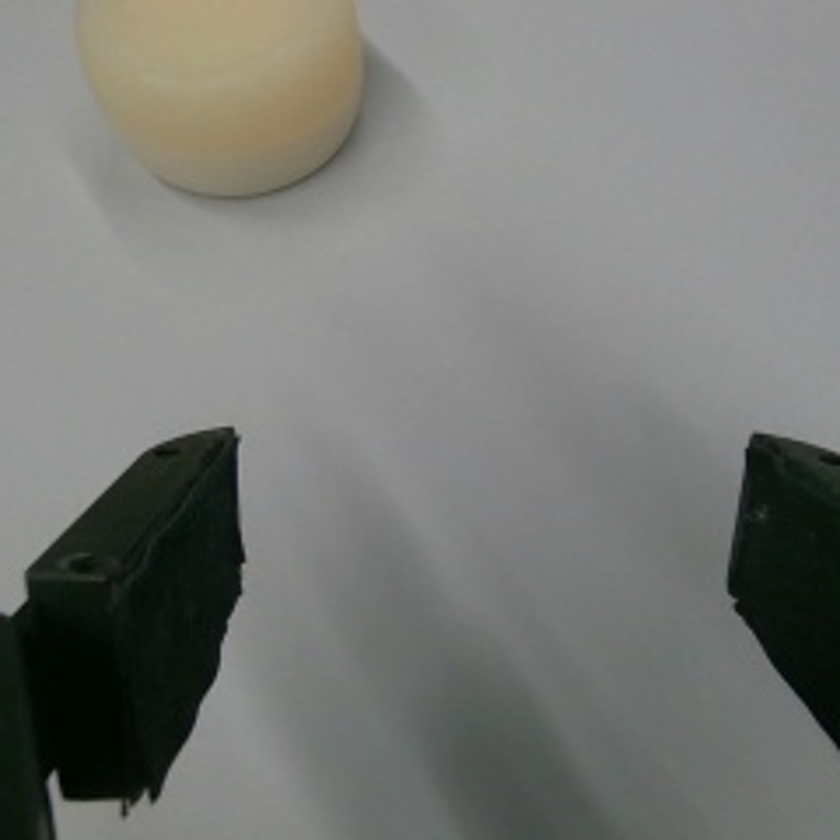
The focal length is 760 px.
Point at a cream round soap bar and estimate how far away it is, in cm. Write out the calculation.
Pixel: (225, 78)
Edges: (99, 98), (358, 98)
Size in the image = 358 - 99 = 259 px
Real size ≈ 5.8 cm
Distance = focal length × real size / size in the image = 760 × 5.8 / 259 = 17.0 cm
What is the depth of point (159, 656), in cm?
7.1
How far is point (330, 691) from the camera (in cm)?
14.0
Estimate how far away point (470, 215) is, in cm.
18.2
